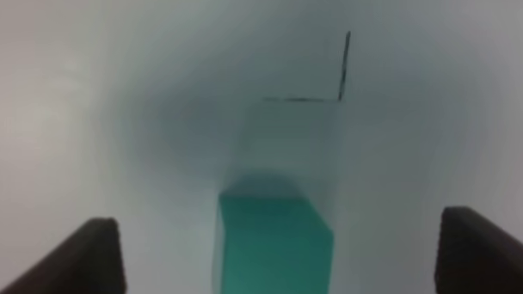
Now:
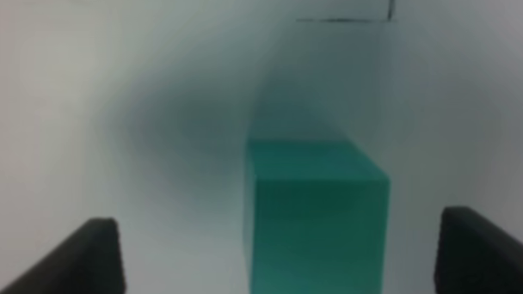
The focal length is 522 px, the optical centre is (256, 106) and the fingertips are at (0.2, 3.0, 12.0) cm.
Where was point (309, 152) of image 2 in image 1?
[270, 207]
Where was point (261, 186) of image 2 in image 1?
[230, 239]
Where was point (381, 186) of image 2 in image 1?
[327, 239]
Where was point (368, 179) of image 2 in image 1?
[316, 233]
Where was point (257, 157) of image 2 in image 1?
[228, 212]
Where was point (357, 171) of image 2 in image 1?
[308, 226]
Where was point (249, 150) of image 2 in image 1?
[220, 203]
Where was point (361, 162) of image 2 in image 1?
[312, 218]
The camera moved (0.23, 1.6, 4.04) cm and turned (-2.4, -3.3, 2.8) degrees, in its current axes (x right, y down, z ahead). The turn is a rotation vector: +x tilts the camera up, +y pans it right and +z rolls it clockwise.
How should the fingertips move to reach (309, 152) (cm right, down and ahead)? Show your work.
In image 1: (270, 207)
Lens distortion: small
Without the rotation = (270, 207) rotated by (2.4, 3.3, -2.8) degrees = (304, 183)
Parallax in y = 183 - 152 = 31 px
Pixels from centre = 183 - 106 = 77 px
Depth = (focal length × move down - pixels from centre × move ahead) / parallax = (522 × 1.6 - 77 × 4.04) / 31 = (835.2 - 311.08) / 31 = 524.12 / 31 = 16.9 cm
Right of the camera = (x - centre x) × depth / focal length = (309 - 256) × 16.9 / 522 = 1.7 cm
Down from the camera = (y - centre y) × depth / focal length = (152 - 106) × 16.9 / 522 = 1.5 cm
From the fingertips = (right, down, depth) - fingertips = (1.7, 1.5, 16.9) - (0.2, 3.0, 12.0) = (1.5, -1.5, 4.9) cm
Between the fingers? no
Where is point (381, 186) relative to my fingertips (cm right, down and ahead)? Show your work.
In image 1: (327, 239)
Lens distortion: small
Without the rotation = (327, 239) rotated by (2.4, 3.3, -2.8) degrees = (363, 213)
Parallax in y = 213 - 186 = 27 px
Pixels from centre = 213 - 106 = 107 px
Depth = (focal length × move down - pixels from centre × move ahead) / parallax = (522 × 1.6 - 107 × 4.04) / 27 = (835.2 - 432.28) / 27 = 402.92 / 27 = 14.9 cm
Right of the camera = (x - centre x) × depth / focal length = (381 - 256) × 14.9 / 522 = 3.6 cm
Down from the camera = (y - centre y) × depth / focal length = (186 - 106) × 14.9 / 522 = 2.3 cm
From the fingertips = (right, down, depth) - fingertips = (3.6, 2.3, 14.9) - (0.2, 3.0, 12.0) = (3.4, -0.7, 2.9) cm
Between the fingers? no
